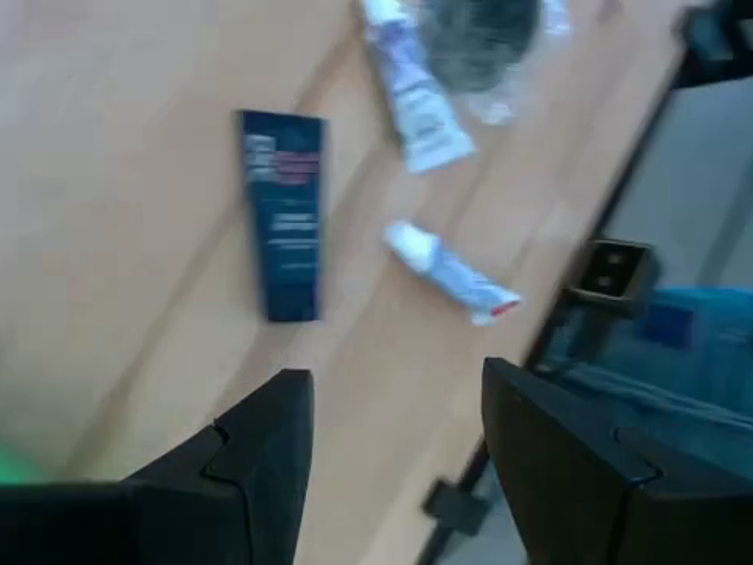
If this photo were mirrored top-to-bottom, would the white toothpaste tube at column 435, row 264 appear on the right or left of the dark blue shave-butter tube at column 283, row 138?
Right
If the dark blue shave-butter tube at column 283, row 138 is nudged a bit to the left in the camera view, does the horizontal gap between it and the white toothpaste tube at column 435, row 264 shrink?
No
